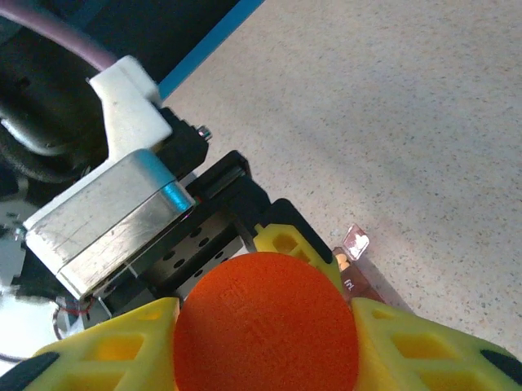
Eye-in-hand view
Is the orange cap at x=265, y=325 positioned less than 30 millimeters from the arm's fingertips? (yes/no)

yes

